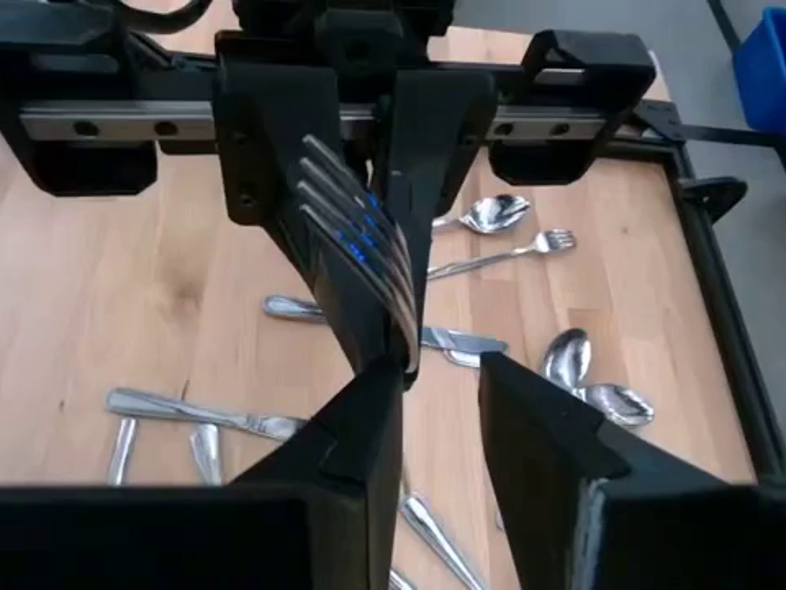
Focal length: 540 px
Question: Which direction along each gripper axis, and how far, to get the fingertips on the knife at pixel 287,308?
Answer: left 10.0 cm / down 11.8 cm / forward 33.2 cm

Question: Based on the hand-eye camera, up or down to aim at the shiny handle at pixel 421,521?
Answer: down

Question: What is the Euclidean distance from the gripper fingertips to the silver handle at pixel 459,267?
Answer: 40.5 cm

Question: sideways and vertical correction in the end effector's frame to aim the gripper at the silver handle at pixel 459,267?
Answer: right 5.4 cm / down 9.9 cm

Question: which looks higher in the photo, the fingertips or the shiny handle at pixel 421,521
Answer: the fingertips

